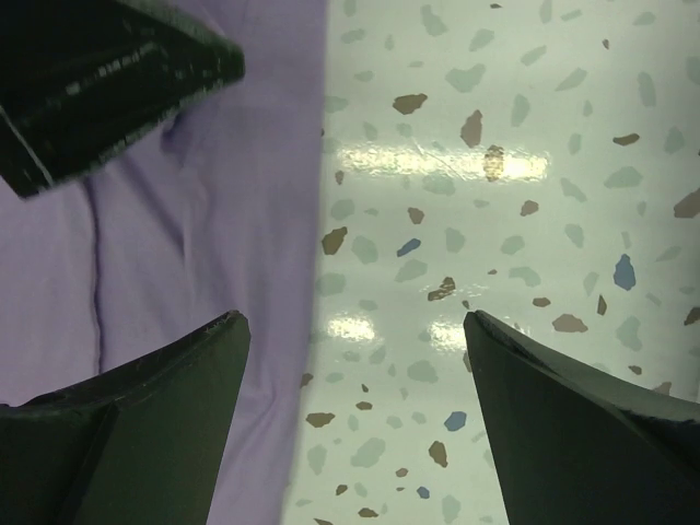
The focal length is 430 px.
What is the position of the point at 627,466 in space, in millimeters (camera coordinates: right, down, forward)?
(38, 28, 61)

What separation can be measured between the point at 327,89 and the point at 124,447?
228 millimetres

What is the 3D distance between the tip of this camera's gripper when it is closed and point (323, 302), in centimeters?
12.7

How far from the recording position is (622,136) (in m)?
0.244

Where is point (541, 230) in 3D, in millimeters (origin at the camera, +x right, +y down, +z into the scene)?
(109, -23, 256)

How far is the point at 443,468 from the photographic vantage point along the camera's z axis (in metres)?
0.286

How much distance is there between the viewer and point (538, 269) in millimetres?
260

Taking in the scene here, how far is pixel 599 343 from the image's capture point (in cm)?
26.4

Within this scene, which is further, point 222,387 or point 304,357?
point 304,357

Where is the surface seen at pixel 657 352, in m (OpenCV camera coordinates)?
(0.184, 0.051, 0.262)

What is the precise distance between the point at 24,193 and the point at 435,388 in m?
0.235

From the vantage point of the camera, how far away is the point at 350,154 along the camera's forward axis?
259mm

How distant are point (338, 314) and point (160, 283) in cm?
11.7

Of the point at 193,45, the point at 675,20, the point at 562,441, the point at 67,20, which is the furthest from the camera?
the point at 675,20

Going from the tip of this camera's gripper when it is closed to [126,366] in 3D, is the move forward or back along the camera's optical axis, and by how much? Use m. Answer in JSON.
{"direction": "back", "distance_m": 0.055}

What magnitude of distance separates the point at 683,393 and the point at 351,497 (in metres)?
0.224

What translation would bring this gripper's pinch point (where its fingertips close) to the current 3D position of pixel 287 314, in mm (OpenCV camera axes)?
(-43, 10, 119)

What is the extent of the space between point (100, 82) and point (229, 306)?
0.165 meters

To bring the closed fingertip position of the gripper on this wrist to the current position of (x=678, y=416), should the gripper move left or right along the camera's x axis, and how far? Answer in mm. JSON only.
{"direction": "right", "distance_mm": 46}

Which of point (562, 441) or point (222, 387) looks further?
point (222, 387)

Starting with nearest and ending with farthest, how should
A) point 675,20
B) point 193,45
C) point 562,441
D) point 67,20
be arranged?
point 562,441 → point 67,20 → point 193,45 → point 675,20

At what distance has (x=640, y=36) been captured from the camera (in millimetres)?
235

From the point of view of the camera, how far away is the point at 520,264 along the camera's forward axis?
0.260 m

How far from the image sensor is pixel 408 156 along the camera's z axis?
0.840 feet

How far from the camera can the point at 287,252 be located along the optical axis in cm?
26.3

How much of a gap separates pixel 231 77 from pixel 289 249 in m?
0.122

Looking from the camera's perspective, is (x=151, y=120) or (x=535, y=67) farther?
(x=535, y=67)
